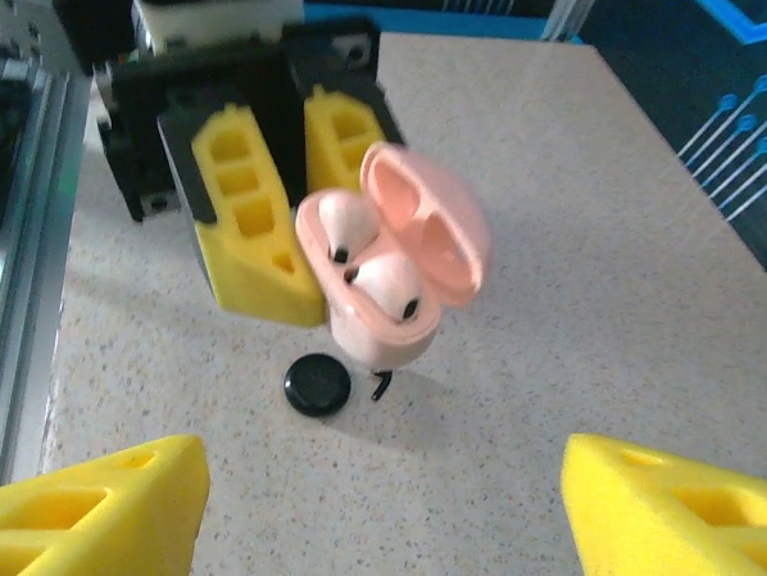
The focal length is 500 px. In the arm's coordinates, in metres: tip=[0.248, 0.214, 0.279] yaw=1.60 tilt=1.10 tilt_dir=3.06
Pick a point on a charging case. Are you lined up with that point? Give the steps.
Charging case: at (387, 323)
Where the gripper would land if lowered vertically: below the picture
Offset right in the picture ≈ 0.002 m
Offset up in the picture ≈ 0.033 m
Picture right, in the arm's axes = (cos(yaw), sin(yaw)) = (cos(1.60), sin(1.60)) = (-0.029, 1.000)
Picture up, in the arm's axes = (-sin(yaw), cos(yaw)) = (-1.000, -0.029)
Move = offset right · picture right + offset up · picture up = 0.002 · (-0.029, 1.000) + 0.033 · (-1.000, -0.029) = (-0.033, 0.001) m
New position = tip + move = (0.248, 0.214) + (-0.033, 0.001) = (0.215, 0.215) m
Distance to move = √((-0.033)² + 0.001²) = 0.033 m
Lined up (within 0.02 m)? 0.033 ≥ 0.02, so no
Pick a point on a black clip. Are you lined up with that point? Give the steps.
Black clip: at (377, 385)
Where the gripper would land if lowered vertically: below the picture
Offset right in the picture ≈ 0.055 m
Offset up in the picture ≈ 0.134 m
Picture right, in the arm's axes = (cos(yaw), sin(yaw)) = (cos(1.60), sin(1.60)) = (-0.029, 1.000)
Picture up, in the arm's axes = (-sin(yaw), cos(yaw)) = (-1.000, -0.029)
Move = offset right · picture right + offset up · picture up = 0.055 · (-0.029, 1.000) + 0.134 · (-1.000, -0.029) = (-0.136, 0.051) m
New position = tip + move = (0.248, 0.214) + (-0.136, 0.051) = (0.112, 0.265) m
Distance to move = √((-0.136)² + 0.051²) = 0.145 m
Lined up (within 0.02 m)? 0.145 ≥ 0.02, so no
